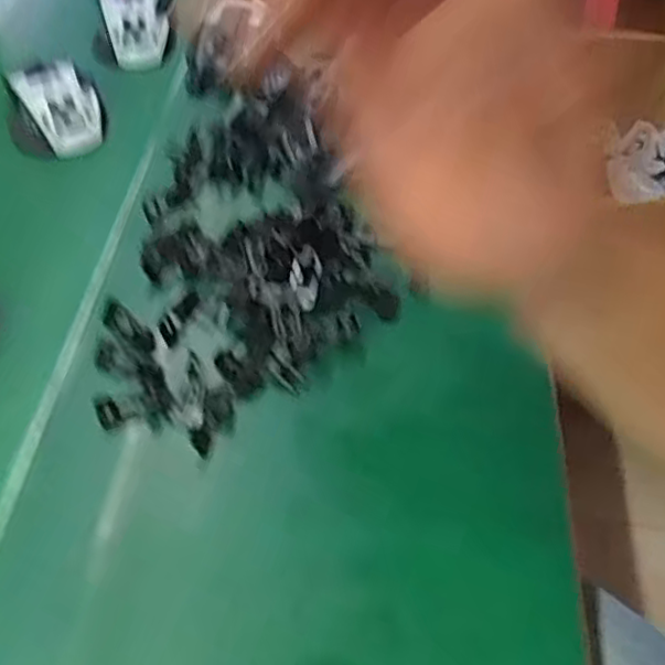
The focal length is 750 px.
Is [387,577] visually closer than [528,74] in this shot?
Yes

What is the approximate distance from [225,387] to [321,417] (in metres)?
0.06

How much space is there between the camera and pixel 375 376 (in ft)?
1.50

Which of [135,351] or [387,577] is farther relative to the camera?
[135,351]

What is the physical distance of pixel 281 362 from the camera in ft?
1.49

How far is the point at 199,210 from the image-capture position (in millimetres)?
546

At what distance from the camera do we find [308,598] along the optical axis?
14.80 inches

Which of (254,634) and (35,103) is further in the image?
(35,103)

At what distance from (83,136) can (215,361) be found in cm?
24.1

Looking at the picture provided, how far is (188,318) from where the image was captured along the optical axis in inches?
19.05

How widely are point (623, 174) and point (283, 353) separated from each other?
1.00 meters

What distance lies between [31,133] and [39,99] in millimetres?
26

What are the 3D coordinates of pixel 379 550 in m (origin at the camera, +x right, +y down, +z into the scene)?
(0.025, 0.114, 0.393)

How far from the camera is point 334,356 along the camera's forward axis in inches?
18.25

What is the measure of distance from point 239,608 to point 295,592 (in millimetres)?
28

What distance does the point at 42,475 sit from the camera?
0.42 meters

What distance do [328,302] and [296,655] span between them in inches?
8.35

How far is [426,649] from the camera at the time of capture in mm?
361

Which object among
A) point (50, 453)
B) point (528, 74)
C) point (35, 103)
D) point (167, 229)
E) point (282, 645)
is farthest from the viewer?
point (528, 74)

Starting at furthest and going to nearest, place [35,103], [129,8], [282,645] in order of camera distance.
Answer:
[129,8] > [35,103] > [282,645]

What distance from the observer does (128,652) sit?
0.35 m

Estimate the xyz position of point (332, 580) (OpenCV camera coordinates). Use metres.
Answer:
(0.000, 0.126, 0.383)

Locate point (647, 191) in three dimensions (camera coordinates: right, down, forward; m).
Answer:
(0.496, -0.222, 1.171)
